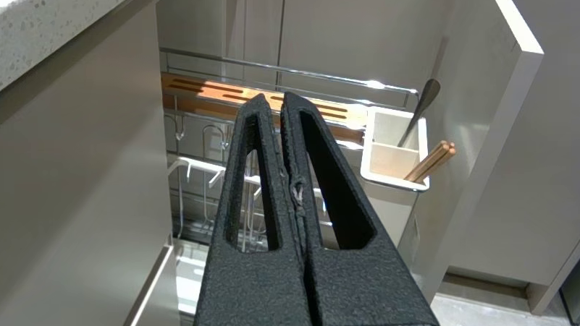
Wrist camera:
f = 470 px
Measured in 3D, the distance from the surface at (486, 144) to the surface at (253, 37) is 463 millimeters.
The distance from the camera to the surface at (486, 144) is 469 millimeters.
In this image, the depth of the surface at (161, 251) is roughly 623 millimeters.
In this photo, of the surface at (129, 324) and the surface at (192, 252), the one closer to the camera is the surface at (129, 324).
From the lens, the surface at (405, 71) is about 805 millimeters away.
